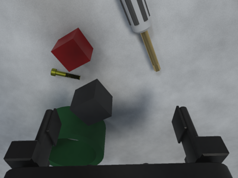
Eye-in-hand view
Pick the farther one: the bolt near [63, 74] or the screwdriver near [141, 25]. Tell me briefly.
My answer is the bolt.

Pick the farther one: pixel [101, 86] or pixel [176, 18]. Tell me briefly.
My answer is pixel [101, 86].

Pick the farther one: pixel [196, 89] or pixel [56, 6]. Tell me briefly.
My answer is pixel [196, 89].

Checking: how far is the cube near [92, 102] from my camera right now? Tell me briefly.
The camera is 204 millimeters from the cube near [92, 102].

Give me the depth of pixel [17, 40]. Tell me briefly.
194 millimeters.

Compute the depth of pixel [208, 11] in camera coordinates. Tell me briefly.
174 millimeters, roughly.

What distance is pixel [14, 43] from the camera at? Tell me briefly.
Close to 196 millimeters.

